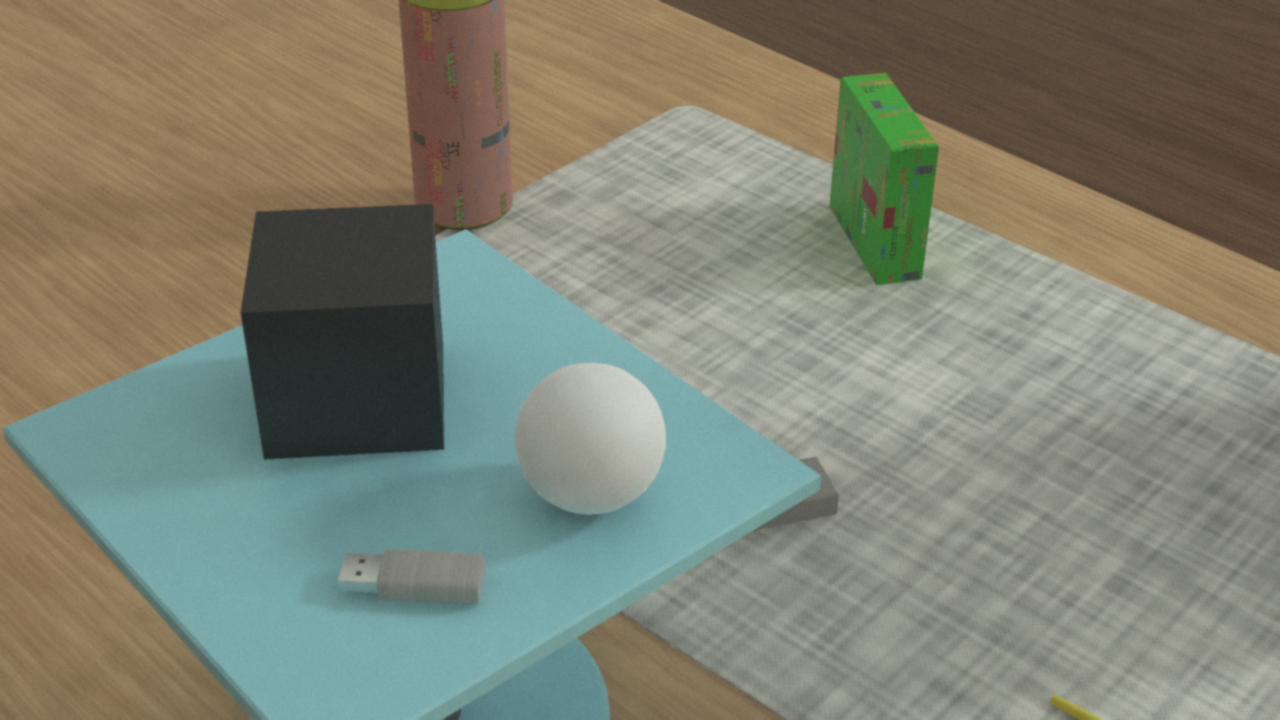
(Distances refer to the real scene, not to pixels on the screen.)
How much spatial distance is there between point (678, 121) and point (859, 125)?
0.558 feet

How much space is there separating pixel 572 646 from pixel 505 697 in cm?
3.6

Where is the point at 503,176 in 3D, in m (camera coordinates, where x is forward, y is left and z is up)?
(0.910, 0.072, 0.097)

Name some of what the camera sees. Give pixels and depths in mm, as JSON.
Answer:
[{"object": "cube", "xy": [345, 331], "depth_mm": 533}, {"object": "USB stick", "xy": [415, 575], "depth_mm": 506}]

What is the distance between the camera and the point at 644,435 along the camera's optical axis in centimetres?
51.8

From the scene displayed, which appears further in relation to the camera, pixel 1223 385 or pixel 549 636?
pixel 1223 385

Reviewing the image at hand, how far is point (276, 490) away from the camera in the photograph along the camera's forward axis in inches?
21.59

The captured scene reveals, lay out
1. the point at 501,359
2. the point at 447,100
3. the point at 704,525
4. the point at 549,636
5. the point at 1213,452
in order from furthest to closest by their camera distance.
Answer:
the point at 447,100 → the point at 1213,452 → the point at 501,359 → the point at 704,525 → the point at 549,636

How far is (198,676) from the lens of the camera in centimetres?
66.5

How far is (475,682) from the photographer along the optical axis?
485 millimetres

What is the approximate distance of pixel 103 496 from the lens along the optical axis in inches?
21.47

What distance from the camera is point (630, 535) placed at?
53.3cm

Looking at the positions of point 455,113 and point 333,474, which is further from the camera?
point 455,113

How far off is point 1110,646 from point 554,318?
0.26m

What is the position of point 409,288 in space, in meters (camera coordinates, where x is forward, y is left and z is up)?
(0.537, 0.072, 0.022)

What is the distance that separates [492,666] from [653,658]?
0.19 meters

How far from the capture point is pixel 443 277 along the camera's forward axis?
0.65m

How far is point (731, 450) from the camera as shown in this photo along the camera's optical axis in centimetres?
56.6
